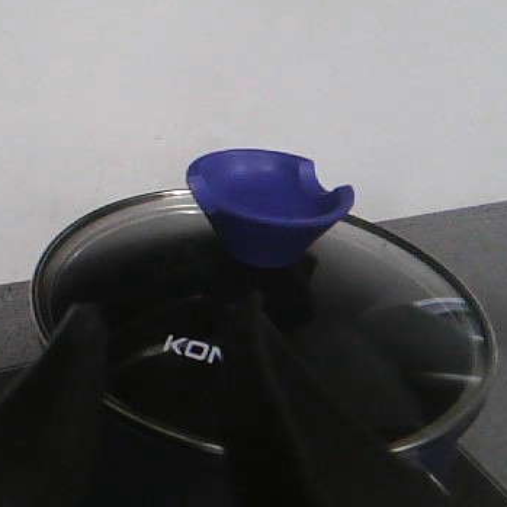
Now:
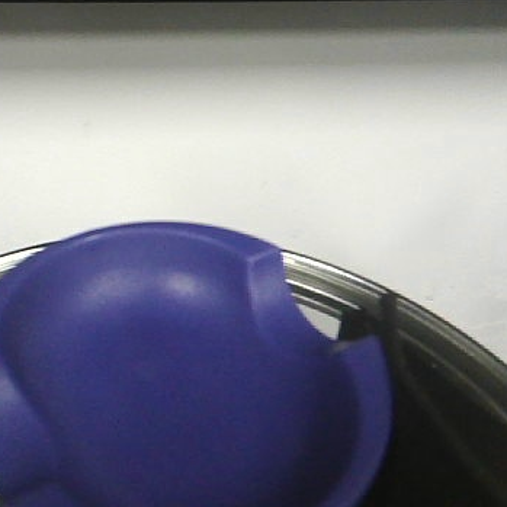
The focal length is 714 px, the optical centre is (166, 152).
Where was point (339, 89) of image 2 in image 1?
out of view
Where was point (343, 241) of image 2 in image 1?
[78, 80]
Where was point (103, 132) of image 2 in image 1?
out of view
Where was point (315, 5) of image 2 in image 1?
out of view
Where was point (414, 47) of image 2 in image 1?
out of view
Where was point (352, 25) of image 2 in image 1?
out of view
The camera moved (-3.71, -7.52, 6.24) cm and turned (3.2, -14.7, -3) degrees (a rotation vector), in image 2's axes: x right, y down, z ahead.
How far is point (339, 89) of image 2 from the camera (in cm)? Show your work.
In image 1: out of view, so can't triangulate
Depth by eye ≈ 39.7 cm
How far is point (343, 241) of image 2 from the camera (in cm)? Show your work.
In image 1: (78, 80)
Lens distortion: small
With the camera's turn undone = (78, 80) rotated by (-3.2, 14.7, 3) degrees = (265, 121)
Disparity in y = 121 - 241 = -120 px
Pixels from centre = 121 - 152 = -31 px
Depth = (focal length × move down - pixels from centre × move ahead) / disparity = (714 × (-7.52) - (-31) × 6.24) / (-120) = (-5369.28 - (-193.44)) / (-120) = -5175.84 / (-120) = 43.1 cm
